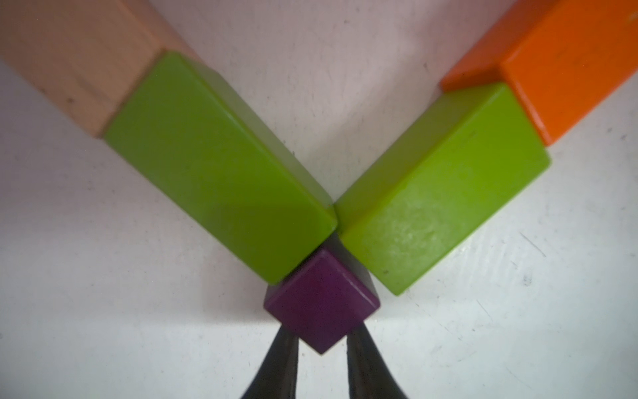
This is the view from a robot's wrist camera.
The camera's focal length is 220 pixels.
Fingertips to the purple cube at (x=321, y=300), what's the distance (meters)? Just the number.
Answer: 0.03
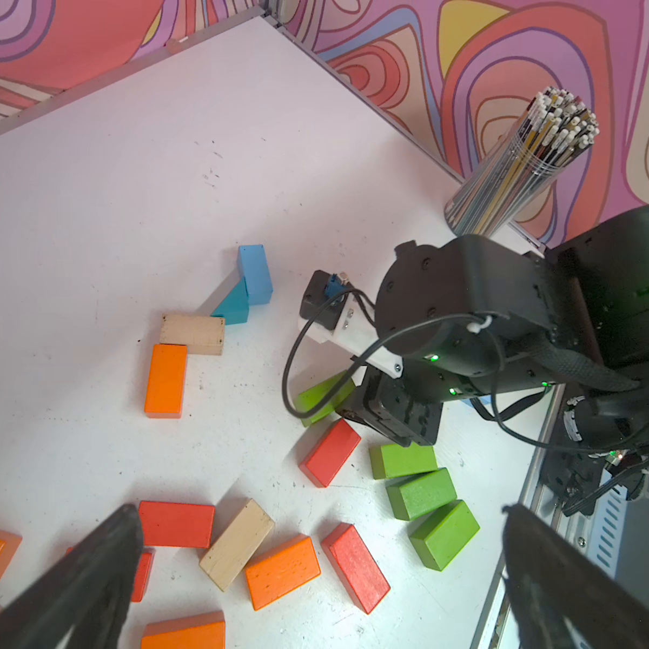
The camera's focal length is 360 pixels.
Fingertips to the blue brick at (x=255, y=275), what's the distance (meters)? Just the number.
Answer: 0.32
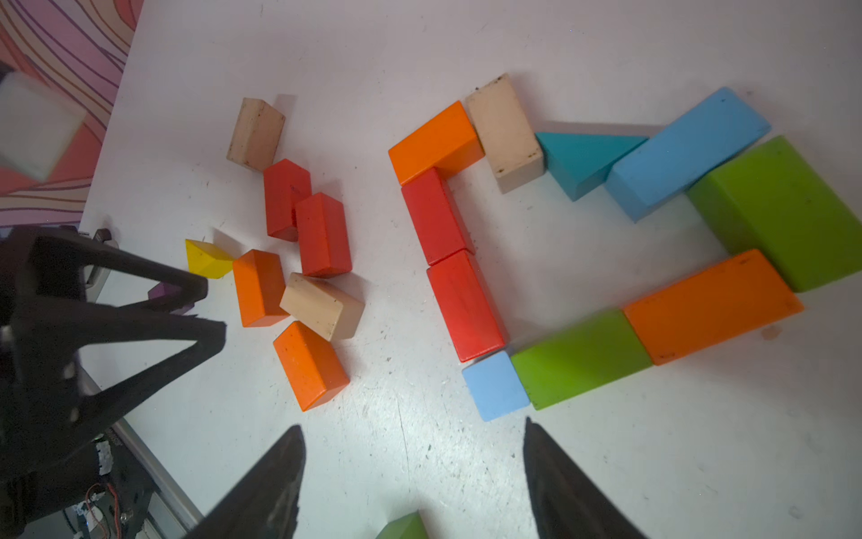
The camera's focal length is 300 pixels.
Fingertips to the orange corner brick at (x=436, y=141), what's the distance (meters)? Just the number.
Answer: 0.17
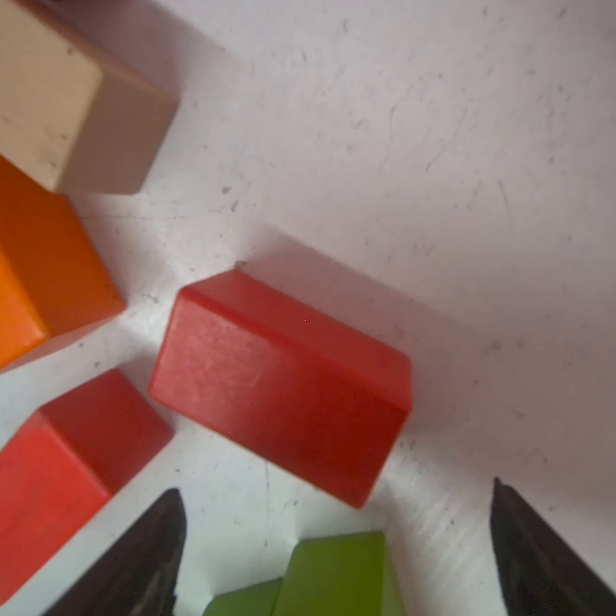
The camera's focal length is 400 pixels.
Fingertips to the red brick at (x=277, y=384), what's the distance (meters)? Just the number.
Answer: 0.03
